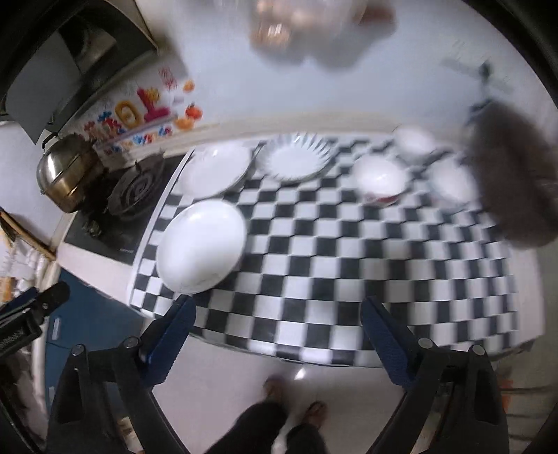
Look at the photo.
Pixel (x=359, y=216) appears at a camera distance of 38 centimeters.
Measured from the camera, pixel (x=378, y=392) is 77 centimeters away.
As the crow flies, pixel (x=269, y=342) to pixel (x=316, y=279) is 13 centimeters.
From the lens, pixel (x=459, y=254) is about 30 centimeters away.
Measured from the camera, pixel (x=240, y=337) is 32 centimeters away.
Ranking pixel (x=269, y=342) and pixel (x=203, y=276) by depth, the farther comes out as pixel (x=203, y=276).
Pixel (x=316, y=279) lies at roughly 34 centimeters from the camera.
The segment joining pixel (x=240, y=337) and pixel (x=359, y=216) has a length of 30 centimeters.
